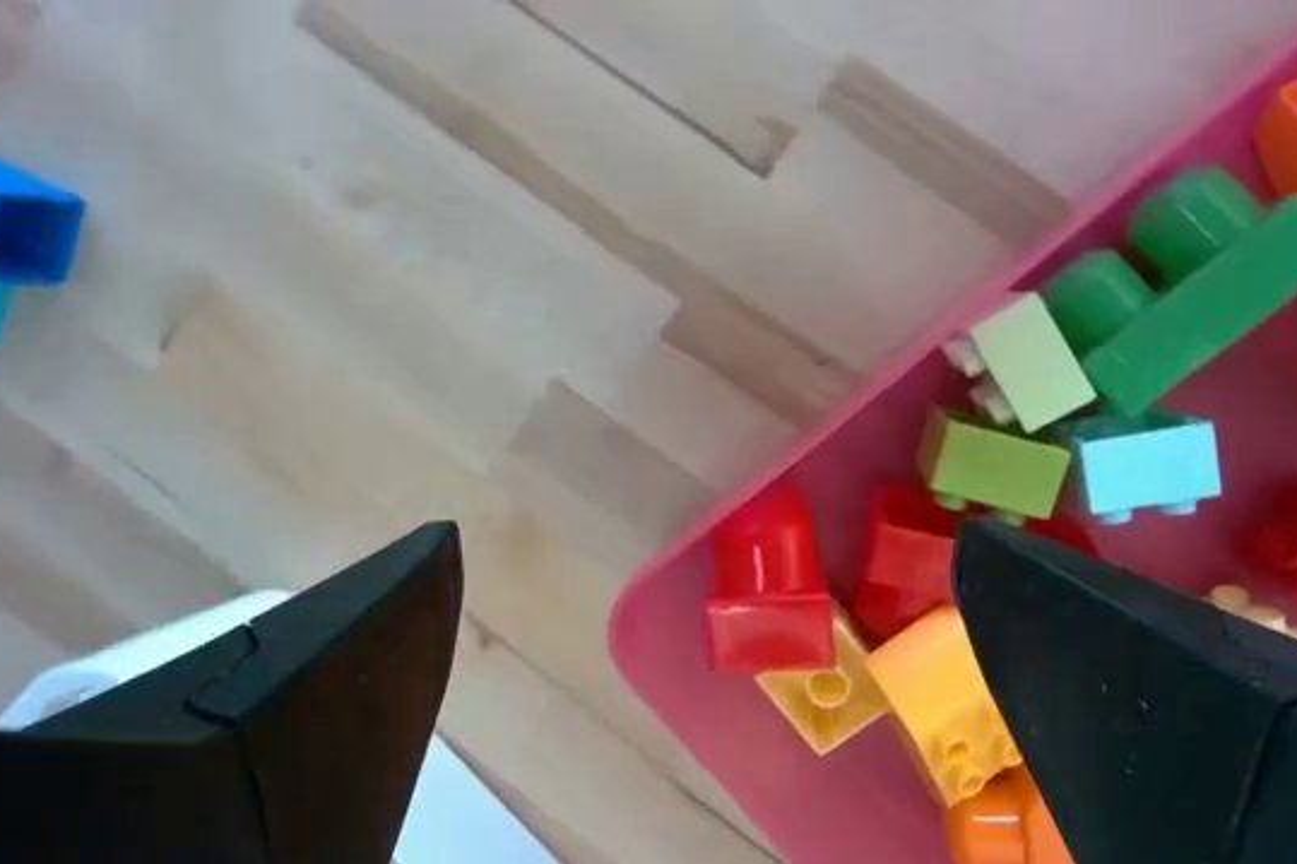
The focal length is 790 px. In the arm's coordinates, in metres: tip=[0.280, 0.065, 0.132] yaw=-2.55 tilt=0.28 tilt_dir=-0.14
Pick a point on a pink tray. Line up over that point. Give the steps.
Pink tray: pixel (841, 807)
Spot straight below the gripper: (784, 412)
Gap right in the image ≈ 0.023 m
Gap up in the image ≈ -0.134 m
Image right, in the arm's axes = (cos(yaw), sin(yaw)) = (cos(-2.55), sin(-2.55)) = (-0.830, -0.558)
Image up, in the arm's axes = (-sin(yaw), cos(yaw)) = (0.558, -0.830)
Move = gap right × image right + gap up × image up = 0.023 × (-0.830, -0.558) + (-0.134) × (0.558, -0.830) = (-0.094, 0.098) m
New position = tip + move = (0.280, 0.065) + (-0.094, 0.098) = (0.186, 0.163) m
Distance to move = √((-0.094)² + 0.098²) = 0.136 m
Lined up already (within 0.02 m)? 0.136 ≥ 0.02, so no
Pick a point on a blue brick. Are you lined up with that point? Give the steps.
Blue brick: pixel (1146, 458)
Spot straight below the gripper: (784, 412)
Gap right in the image ≈ 0.094 m
Gap up in the image ≈ -0.004 m
Image right, in the arm's axes = (cos(yaw), sin(yaw)) = (cos(-2.55), sin(-2.55)) = (-0.830, -0.558)
Image up, in the arm's axes = (-sin(yaw), cos(yaw)) = (0.558, -0.830)
Move = gap right × image right + gap up × image up = 0.094 × (-0.830, -0.558) + (-0.004) × (0.558, -0.830) = (-0.080, -0.049) m
New position = tip + move = (0.280, 0.065) + (-0.080, -0.049) = (0.200, 0.016) m
Distance to move = √((-0.080)² + (-0.049)²) = 0.094 m
Lined up (within 0.02 m)? 0.094 ≥ 0.02, so no
